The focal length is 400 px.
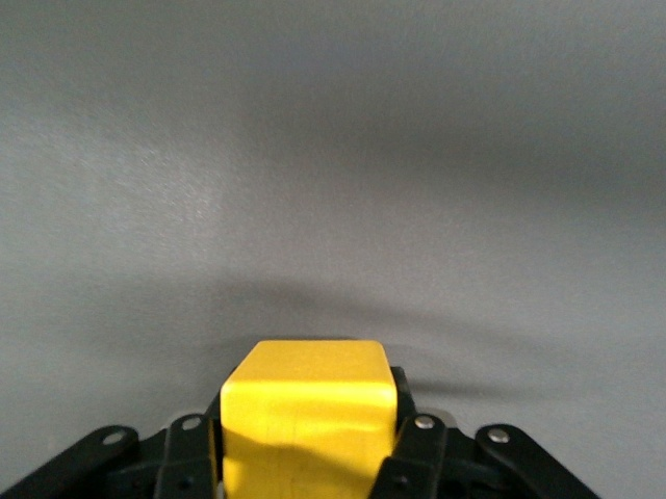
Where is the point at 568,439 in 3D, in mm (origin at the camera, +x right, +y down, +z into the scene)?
(104, 84, 179)

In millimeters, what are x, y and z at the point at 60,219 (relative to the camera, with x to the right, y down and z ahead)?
(-128, -15, 185)

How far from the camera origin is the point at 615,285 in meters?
0.179

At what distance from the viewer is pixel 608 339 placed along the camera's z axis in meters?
0.179

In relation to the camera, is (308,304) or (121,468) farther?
(308,304)

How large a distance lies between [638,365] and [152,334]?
0.721 feet

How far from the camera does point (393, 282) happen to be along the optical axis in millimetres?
181

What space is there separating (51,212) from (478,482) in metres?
0.203

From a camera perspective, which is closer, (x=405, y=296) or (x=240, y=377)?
(x=240, y=377)

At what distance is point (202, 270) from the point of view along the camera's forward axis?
0.183m

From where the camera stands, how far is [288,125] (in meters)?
0.183

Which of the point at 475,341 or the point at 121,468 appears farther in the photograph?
the point at 475,341

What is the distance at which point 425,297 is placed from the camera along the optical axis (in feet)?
0.594

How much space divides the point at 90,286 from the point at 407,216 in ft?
0.489

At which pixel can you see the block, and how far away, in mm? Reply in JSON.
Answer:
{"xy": [309, 417], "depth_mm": 113}

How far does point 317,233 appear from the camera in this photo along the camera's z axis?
182 mm

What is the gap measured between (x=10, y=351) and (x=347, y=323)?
0.513 ft

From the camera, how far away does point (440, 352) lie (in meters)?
0.180
